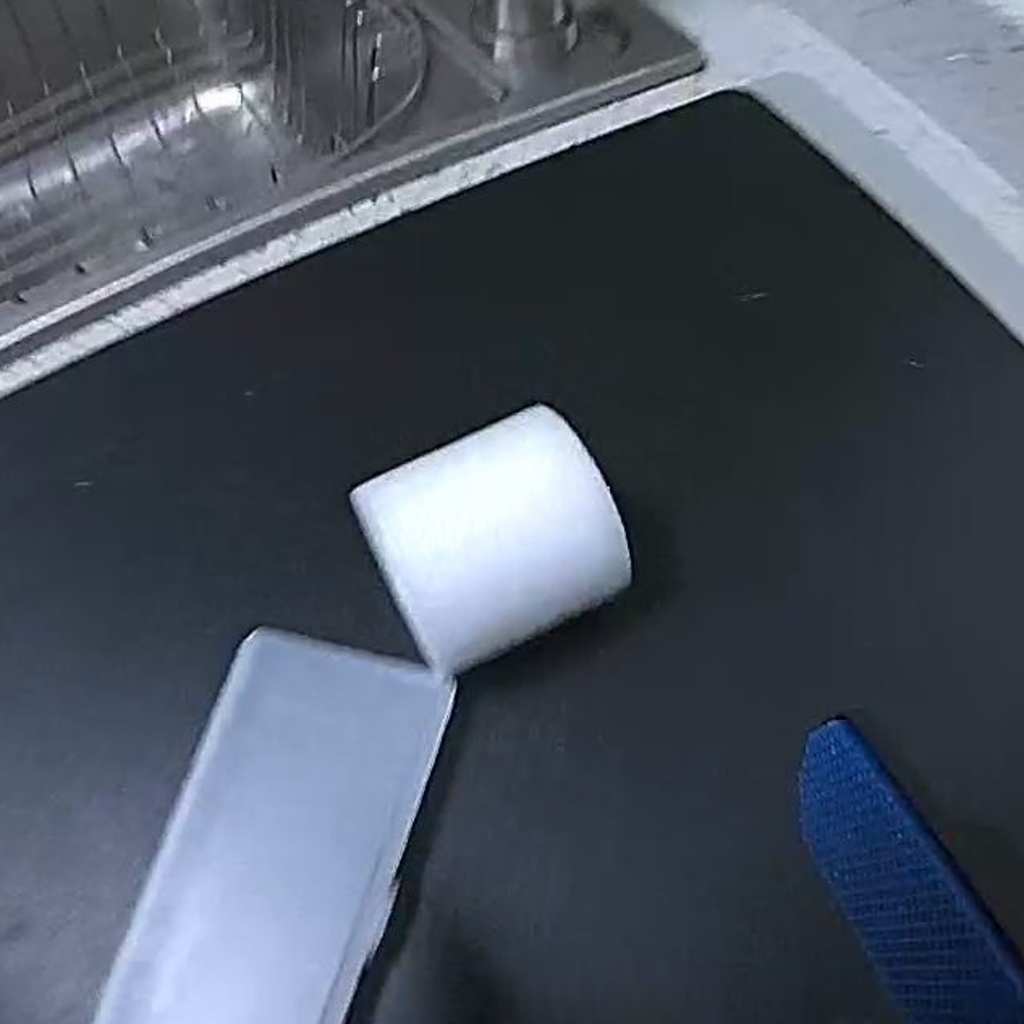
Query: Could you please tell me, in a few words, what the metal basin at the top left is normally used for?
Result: Washing dishes or hands
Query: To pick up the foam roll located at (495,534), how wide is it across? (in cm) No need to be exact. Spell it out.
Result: five centimetres
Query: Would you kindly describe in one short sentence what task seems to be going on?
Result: A gripper seems to be reaching for a cylinder on a dark surface.
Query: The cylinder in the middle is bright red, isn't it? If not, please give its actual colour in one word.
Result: White
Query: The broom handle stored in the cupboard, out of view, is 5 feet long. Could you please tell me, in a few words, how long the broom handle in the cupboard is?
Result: 5 feet long
